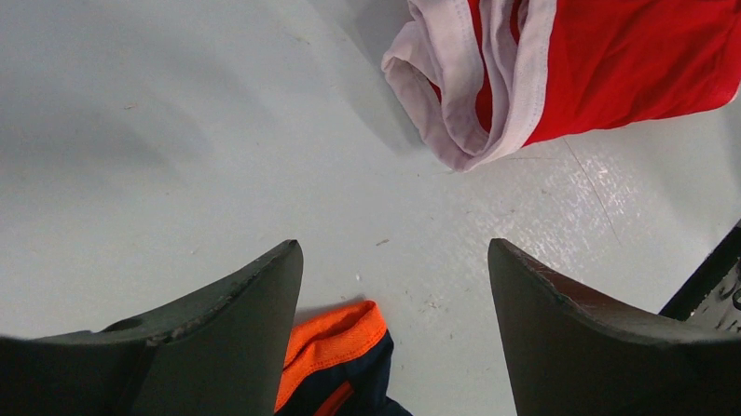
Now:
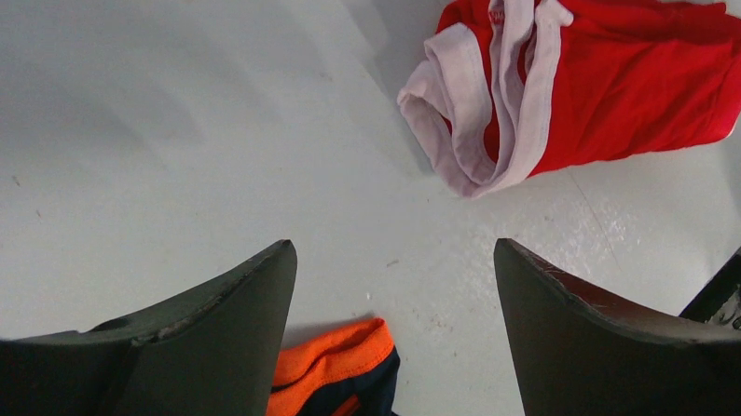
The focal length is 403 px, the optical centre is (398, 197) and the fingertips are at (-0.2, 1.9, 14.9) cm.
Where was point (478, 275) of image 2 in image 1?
[473, 253]
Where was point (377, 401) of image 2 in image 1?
[371, 387]
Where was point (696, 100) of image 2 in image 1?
[700, 60]
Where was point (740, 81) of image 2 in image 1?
out of view
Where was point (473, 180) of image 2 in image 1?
[465, 151]
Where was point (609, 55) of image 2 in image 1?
[607, 11]
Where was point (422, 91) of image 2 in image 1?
[408, 55]
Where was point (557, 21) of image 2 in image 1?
out of view
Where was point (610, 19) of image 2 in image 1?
out of view
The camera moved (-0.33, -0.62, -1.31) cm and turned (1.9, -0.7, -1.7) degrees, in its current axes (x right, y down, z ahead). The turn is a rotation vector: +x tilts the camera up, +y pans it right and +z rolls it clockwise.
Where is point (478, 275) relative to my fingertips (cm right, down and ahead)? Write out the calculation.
In image 1: (473, 253)
Lens distortion: small
Corrected for the turn = (473, 253) rotated by (-1.9, 0.7, 1.7) degrees = (477, 269)
Disparity in y = 269 - 275 = -6 px, too small to triangulate
Estimated depth ~ 25.3 cm
Right of the camera = (x - centre x) * depth / focal length = (478 - 398) * 25.3 / 403 = 5.0 cm
Down from the camera = (y - centre y) * depth / focal length = (275 - 197) * 25.3 / 403 = 4.9 cm
From the fingertips = (right, down, depth) - fingertips = (5.0, 4.9, 25.3) - (-0.2, 1.9, 14.9) = (5.2, 3.0, 10.4) cm
Between the fingers? no
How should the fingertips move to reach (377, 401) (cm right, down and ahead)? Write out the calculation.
In image 1: (371, 387)
Lens distortion: small
Corrected for the turn = (371, 387) rotated by (-1.9, 0.7, 1.7) degrees = (370, 403)
Disparity in x = 370 - 377 = -7 px, too small to triangulate
Estimated depth ~ 23.3 cm
Right of the camera = (x - centre x) * depth / focal length = (377 - 398) * 23.3 / 403 = -1.2 cm
Down from the camera = (y - centre y) * depth / focal length = (401 - 197) * 23.3 / 403 = 11.8 cm
From the fingertips = (right, down, depth) - fingertips = (-1.2, 11.8, 23.3) - (-0.2, 1.9, 14.9) = (-1.0, 9.9, 8.4) cm
Between the fingers? no
